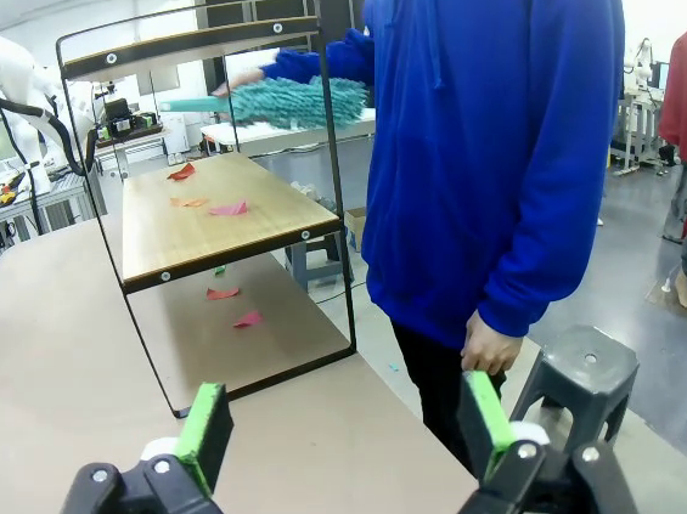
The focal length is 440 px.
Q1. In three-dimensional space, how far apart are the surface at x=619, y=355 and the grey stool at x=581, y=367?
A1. roughly 0.135 meters

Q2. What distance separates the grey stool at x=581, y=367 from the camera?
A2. roughly 0.975 meters

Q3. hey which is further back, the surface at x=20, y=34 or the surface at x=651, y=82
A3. the surface at x=20, y=34

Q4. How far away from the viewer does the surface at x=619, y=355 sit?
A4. roughly 0.988 meters

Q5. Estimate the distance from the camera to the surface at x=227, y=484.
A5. roughly 0.330 meters

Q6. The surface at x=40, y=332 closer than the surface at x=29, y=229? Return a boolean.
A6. true

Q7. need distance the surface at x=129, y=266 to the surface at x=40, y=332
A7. roughly 0.361 meters

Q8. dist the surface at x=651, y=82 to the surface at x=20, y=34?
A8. roughly 7.885 meters

